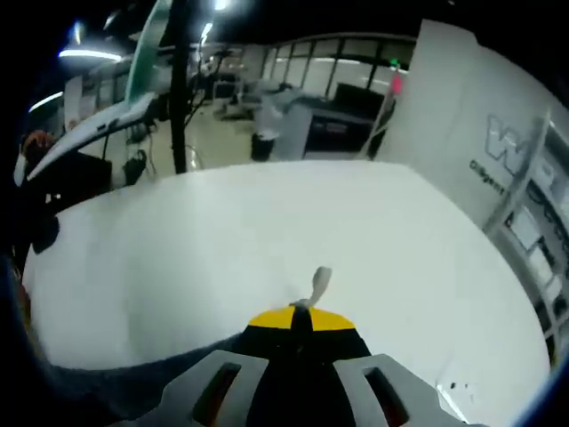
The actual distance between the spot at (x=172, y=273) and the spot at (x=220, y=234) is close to 3 in.
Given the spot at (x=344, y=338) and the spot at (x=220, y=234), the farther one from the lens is the spot at (x=220, y=234).
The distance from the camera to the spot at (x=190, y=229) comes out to 8 in.
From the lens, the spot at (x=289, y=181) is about 13 in away.
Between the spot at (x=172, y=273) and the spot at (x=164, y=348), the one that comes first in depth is the spot at (x=164, y=348).
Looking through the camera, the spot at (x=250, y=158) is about 81 in away.
